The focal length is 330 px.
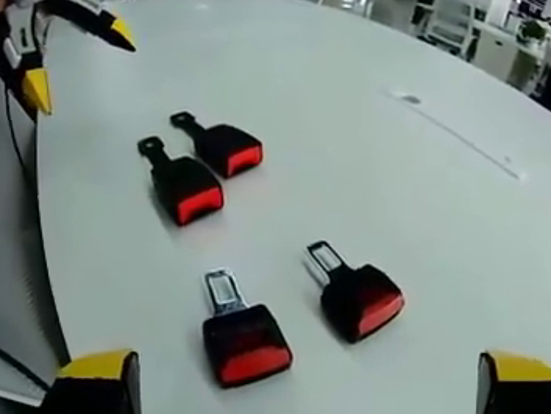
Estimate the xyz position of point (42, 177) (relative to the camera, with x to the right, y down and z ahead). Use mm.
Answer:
(-293, -39, 340)

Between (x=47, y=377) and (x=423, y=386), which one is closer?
(x=47, y=377)

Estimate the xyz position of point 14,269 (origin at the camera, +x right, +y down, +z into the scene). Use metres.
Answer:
(-0.241, 0.054, 0.230)

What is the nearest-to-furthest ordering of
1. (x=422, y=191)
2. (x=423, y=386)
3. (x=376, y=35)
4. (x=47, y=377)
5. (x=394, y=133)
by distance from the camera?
(x=47, y=377) → (x=423, y=386) → (x=422, y=191) → (x=394, y=133) → (x=376, y=35)

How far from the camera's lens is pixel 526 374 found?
0.245 feet

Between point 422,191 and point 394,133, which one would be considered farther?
point 394,133

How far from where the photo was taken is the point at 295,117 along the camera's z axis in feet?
1.625

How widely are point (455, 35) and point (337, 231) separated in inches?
167.67

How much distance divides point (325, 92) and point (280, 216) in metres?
0.347

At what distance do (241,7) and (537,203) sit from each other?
4.071 feet

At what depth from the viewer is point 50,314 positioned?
0.228m

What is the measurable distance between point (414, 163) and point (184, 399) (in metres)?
0.411

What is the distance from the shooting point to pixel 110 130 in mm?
426

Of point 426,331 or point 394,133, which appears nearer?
point 426,331

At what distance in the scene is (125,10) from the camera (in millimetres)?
1119

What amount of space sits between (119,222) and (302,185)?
0.202 m

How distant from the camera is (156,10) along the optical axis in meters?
1.115

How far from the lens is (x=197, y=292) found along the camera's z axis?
25.8 centimetres

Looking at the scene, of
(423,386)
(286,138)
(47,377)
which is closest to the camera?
(47,377)

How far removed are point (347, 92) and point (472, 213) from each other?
34.4 centimetres

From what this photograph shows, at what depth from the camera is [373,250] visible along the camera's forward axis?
1.018 feet

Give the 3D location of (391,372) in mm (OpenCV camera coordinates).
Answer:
(87, 126, 218)

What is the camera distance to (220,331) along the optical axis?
0.209 metres
